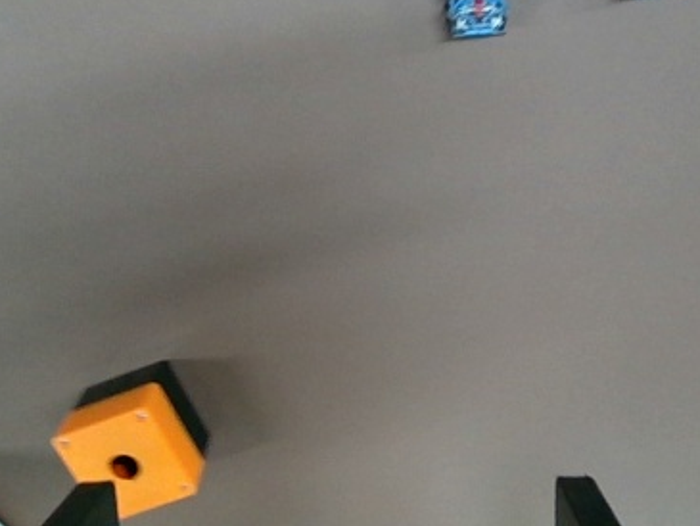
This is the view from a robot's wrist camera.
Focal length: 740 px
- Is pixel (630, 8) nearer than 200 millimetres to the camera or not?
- no
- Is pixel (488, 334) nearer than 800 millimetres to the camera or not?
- yes
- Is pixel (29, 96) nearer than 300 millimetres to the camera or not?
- no
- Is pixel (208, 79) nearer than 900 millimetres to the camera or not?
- yes
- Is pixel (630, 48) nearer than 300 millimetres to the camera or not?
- no
